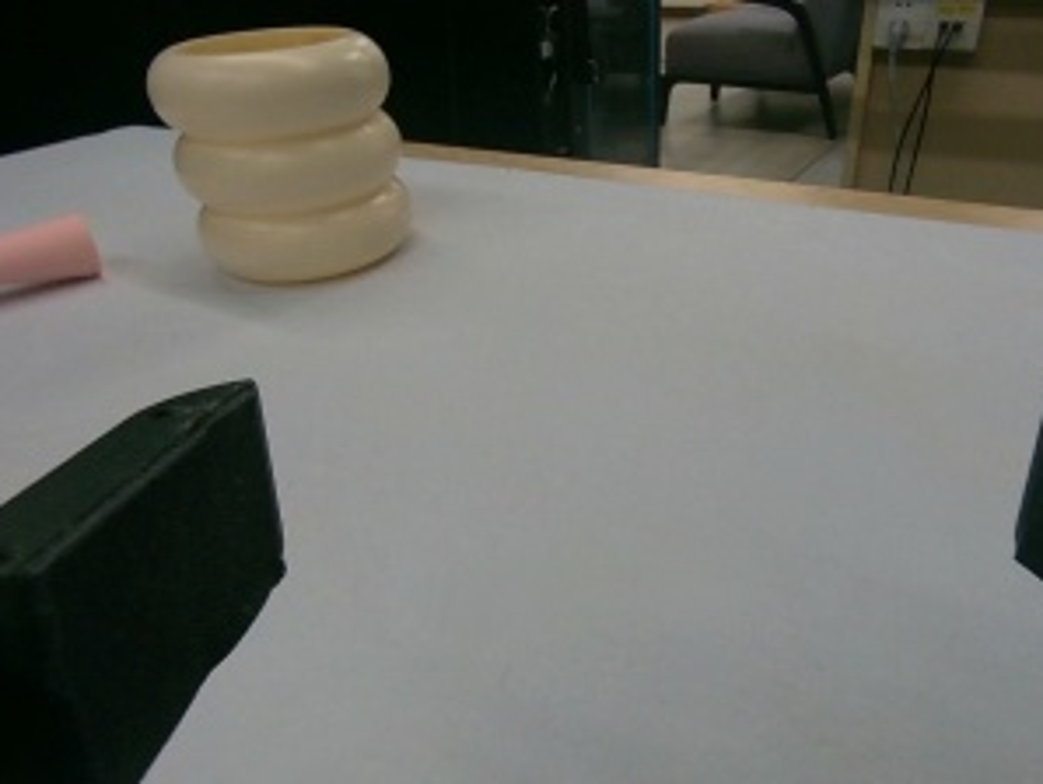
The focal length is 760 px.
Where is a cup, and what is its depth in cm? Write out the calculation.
Location: (285, 152)
Endpoints: (175, 173), (396, 136)
Size in pixels = sqrt((396 - 175)^2 + (173 - 136)^2) = 224 px
Actual size ≈ 10.0 cm
Distance = focal length * actual size / size in pixels = 760 * 10.0 / 224 = 33.9 cm
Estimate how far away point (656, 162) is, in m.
2.319
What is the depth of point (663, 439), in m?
0.241
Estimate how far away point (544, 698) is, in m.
0.164
